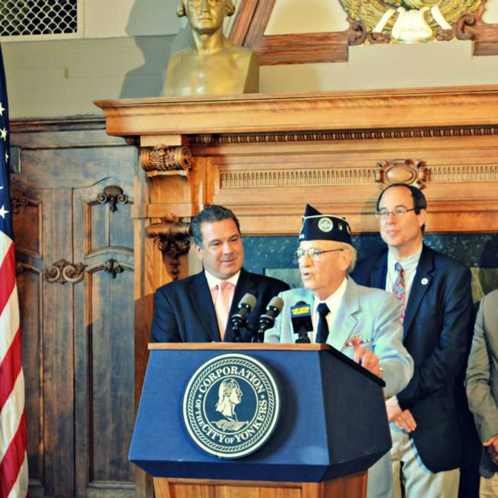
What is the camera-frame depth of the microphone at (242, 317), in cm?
328.9
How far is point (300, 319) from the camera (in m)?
3.393
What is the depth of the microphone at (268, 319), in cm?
329.9
